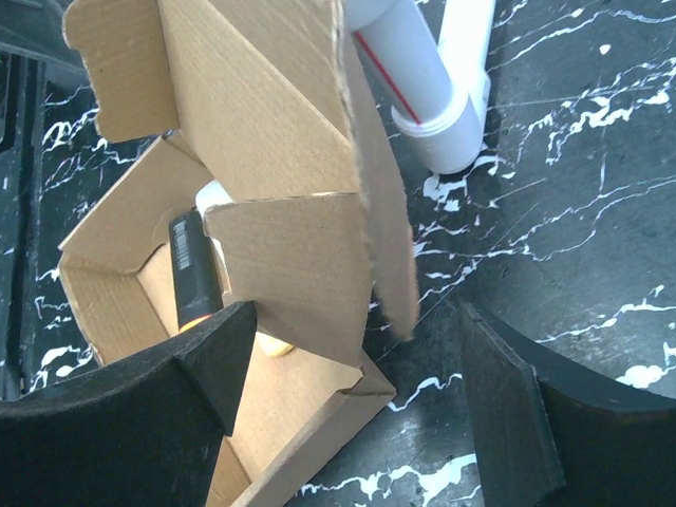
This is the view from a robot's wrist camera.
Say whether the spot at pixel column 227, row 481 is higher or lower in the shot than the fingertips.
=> lower
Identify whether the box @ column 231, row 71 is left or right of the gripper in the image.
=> left
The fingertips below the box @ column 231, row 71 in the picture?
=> yes
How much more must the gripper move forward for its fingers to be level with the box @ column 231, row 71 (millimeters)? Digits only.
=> 72
